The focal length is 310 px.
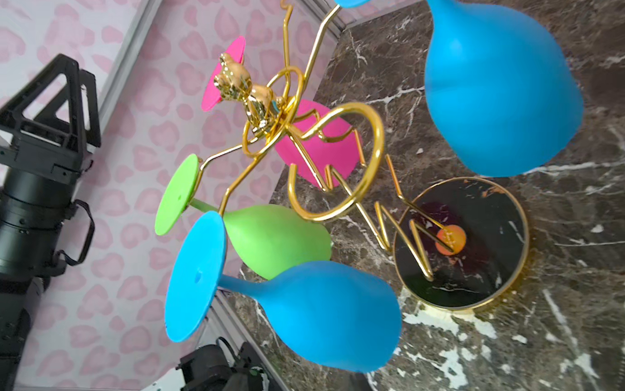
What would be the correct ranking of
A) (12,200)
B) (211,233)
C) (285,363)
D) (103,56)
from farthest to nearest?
(103,56) > (285,363) > (12,200) > (211,233)

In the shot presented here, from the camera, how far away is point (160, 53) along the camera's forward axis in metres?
0.644

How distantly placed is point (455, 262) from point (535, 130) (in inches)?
7.75

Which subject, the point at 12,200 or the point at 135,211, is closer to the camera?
the point at 12,200

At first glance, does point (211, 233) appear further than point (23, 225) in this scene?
No

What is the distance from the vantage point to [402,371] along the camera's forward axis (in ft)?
1.224

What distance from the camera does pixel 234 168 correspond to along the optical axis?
778 millimetres

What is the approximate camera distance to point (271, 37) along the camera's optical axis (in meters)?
0.774

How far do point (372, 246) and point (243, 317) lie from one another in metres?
0.357

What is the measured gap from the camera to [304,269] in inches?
8.89

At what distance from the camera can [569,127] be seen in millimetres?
210

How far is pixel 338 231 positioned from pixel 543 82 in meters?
0.387

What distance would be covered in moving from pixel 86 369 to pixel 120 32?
0.691 meters

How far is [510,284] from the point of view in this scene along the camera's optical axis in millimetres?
315

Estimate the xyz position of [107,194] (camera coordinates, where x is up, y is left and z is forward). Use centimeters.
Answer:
(0.0, 43.9, 62.7)

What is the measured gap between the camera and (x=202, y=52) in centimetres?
69.1

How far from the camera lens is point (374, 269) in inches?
18.12

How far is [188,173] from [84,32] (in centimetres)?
50.8

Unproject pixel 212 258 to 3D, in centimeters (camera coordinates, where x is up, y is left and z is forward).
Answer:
(-3.5, 5.9, 17.4)

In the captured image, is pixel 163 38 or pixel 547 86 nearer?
pixel 547 86

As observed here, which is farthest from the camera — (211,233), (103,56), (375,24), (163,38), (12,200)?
(375,24)

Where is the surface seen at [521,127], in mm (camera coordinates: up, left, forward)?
(38, -129, 202)

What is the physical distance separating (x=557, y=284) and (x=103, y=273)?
78.4 centimetres
